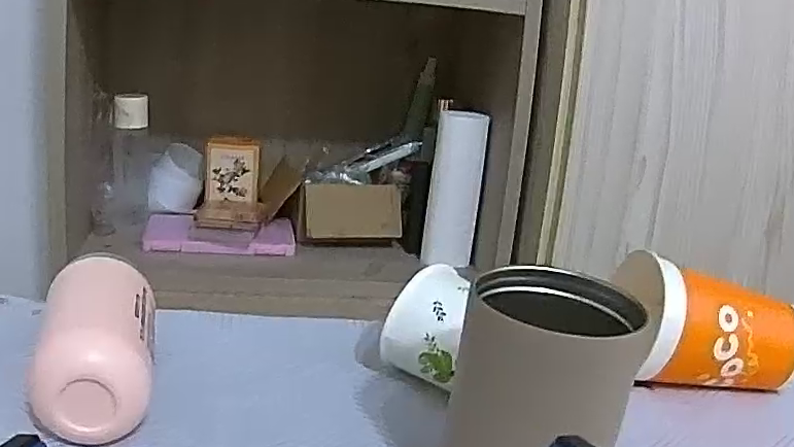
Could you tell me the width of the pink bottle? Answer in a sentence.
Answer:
The physical width of the pink bottle comes out to 5.4 cm.
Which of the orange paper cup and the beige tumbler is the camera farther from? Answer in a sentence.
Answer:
Comparing the orange paper cup with the beige tumbler, the object at greater depth is the orange paper cup.
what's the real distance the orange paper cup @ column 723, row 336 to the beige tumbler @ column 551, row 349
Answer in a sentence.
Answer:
The distance separating the orange paper cup @ column 723, row 336 and the beige tumbler @ column 551, row 349 is roughly 21.7 cm.
